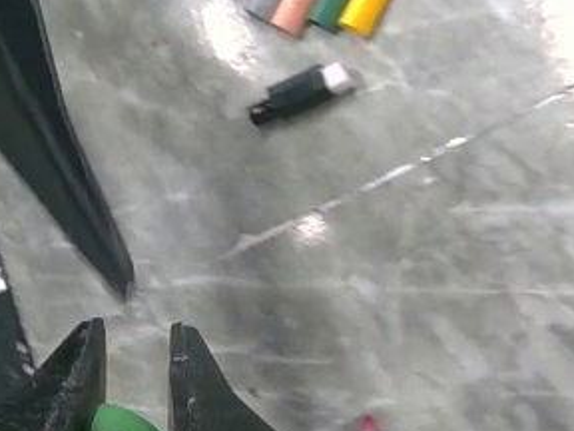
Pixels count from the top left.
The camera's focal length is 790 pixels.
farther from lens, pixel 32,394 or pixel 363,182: Pixel 363,182.
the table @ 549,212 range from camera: 286 mm.
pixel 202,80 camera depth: 333 mm.
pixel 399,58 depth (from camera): 307 mm.
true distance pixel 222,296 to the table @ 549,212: 126 mm.
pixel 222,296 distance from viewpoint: 323 mm.
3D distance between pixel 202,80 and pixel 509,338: 157 mm.
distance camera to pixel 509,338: 287 mm.
